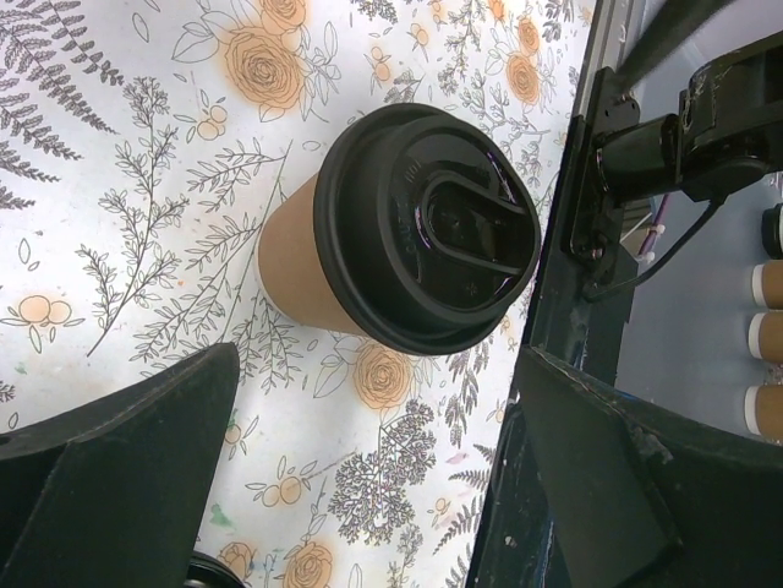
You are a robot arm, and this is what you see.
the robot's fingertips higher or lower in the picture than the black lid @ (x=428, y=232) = lower
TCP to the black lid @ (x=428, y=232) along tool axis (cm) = 3.0
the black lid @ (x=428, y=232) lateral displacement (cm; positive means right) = +1.6
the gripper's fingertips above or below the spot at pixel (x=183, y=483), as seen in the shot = above
